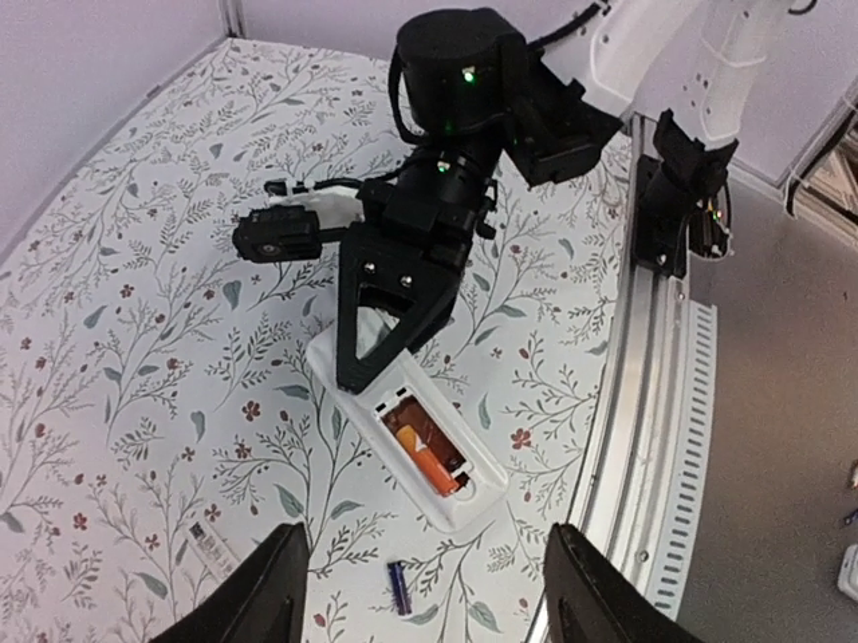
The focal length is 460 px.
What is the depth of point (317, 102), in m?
0.570
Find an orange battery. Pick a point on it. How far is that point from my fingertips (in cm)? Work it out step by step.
Where the fingertips would meet: pixel (426, 551), depth ≈ 9.3 cm
Orange battery: pixel (421, 454), depth ≈ 22.3 cm
Forward = object depth - fingertip depth = 22.3 - 9.3 = 13.0 cm
Right of the fingertips ≈ -0.2 cm
Down from the fingertips ≈ 1.8 cm
Distance = √(forward² + right² + down²) = √(13.0² + (-0.2)² + 1.8²) = 13.1 cm
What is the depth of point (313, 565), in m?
0.306
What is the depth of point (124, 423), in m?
0.343
